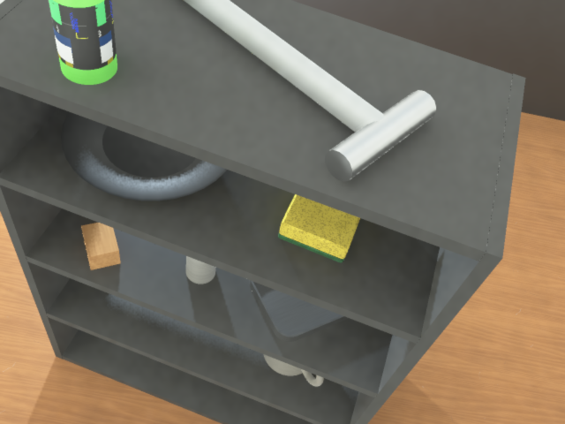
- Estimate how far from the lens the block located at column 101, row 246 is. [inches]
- 27.1 in
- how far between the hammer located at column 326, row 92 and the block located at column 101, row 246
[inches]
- 13.8 in
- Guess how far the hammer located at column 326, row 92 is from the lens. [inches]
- 18.9 in
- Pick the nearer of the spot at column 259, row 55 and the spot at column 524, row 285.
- the spot at column 259, row 55
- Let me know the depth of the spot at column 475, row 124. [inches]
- 20.3 in
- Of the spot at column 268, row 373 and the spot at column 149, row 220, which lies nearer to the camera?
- the spot at column 149, row 220
